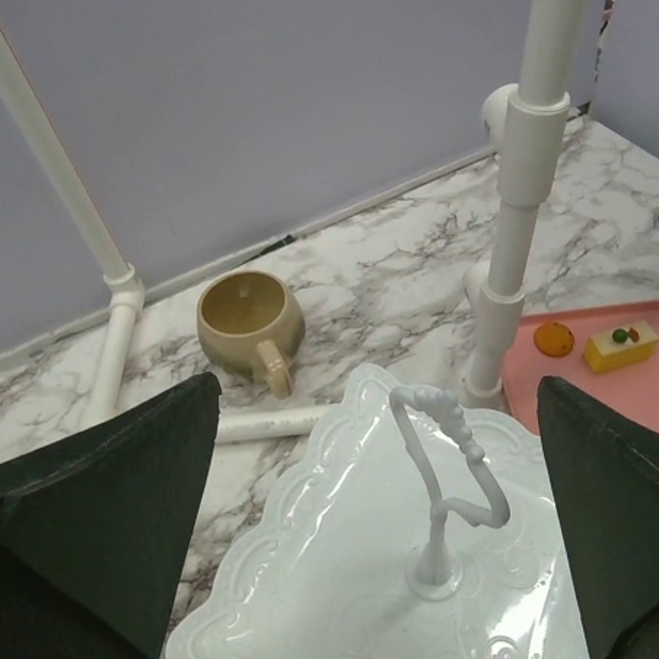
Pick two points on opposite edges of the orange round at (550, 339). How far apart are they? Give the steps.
Physical size: about 4.1 cm
Opposite edges: (534, 339), (573, 339)
Apparent size = 573 - 534 = 39 px
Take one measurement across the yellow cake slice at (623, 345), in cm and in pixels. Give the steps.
Physical size: about 7.2 cm
Opposite edges: (585, 357), (656, 336)
Apparent size = sqrt((656 - 585)^2 + (357 - 336)^2) = 74 px
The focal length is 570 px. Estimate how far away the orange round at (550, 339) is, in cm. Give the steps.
Distance from the camera = focal length * physical size / apparent size = 570 * 4.1 / 39 = 59.9 cm
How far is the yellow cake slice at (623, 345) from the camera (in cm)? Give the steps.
Distance from the camera = focal length * physical size / apparent size = 570 * 7.2 / 74 = 55.5 cm
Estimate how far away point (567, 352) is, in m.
0.594
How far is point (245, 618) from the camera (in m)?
0.210
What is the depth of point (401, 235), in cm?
72.6
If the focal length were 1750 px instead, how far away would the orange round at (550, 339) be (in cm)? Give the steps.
Distance from the camera = focal length * physical size / apparent size = 1750 * 4.1 / 39 = 184.0 cm
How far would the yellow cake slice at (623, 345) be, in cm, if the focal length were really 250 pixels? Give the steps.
Distance from the camera = focal length * physical size / apparent size = 250 * 7.2 / 74 = 24.3 cm
